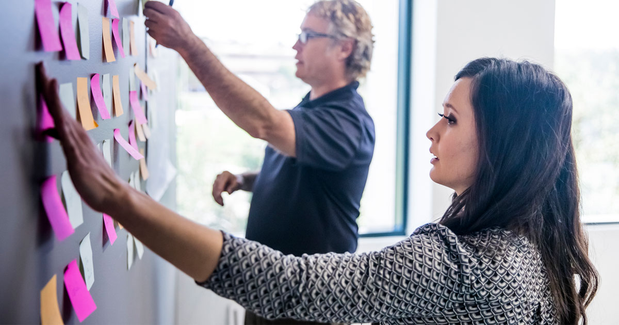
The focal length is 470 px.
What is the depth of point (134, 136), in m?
1.082
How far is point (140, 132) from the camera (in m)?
1.160
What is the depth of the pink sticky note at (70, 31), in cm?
64.0
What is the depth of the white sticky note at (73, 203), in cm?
67.0
